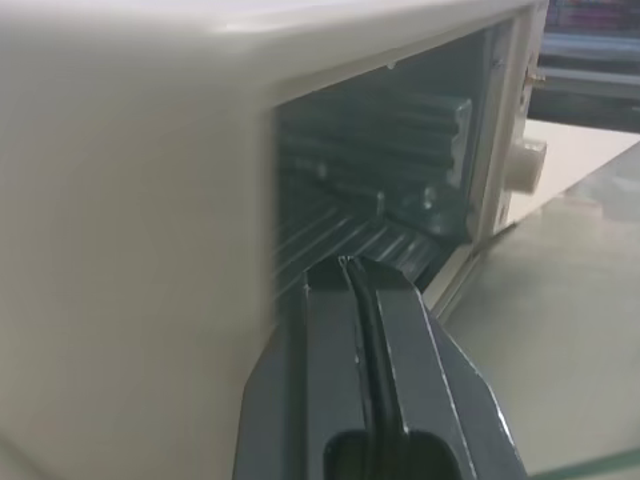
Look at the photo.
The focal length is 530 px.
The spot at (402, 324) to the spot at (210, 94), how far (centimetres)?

4.4 cm

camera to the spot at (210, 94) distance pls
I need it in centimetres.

7.8 cm

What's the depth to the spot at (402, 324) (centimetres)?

7.1 cm

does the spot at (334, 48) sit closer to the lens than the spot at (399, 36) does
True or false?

true

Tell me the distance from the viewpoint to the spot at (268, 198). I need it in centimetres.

8.7 cm

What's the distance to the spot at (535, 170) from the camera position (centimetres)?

32.7 cm

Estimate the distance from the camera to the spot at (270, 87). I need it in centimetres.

8.0 cm

